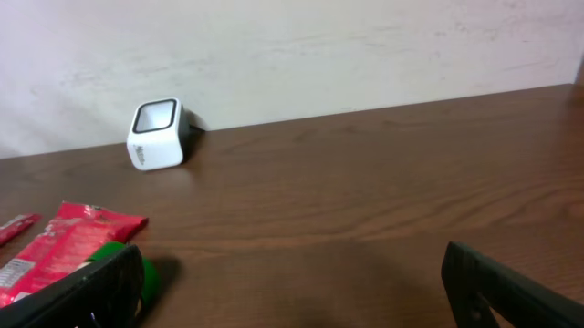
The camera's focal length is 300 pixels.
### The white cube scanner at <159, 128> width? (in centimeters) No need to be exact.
My estimate is 10cm.

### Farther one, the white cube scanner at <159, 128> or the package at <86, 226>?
The farther one is the white cube scanner.

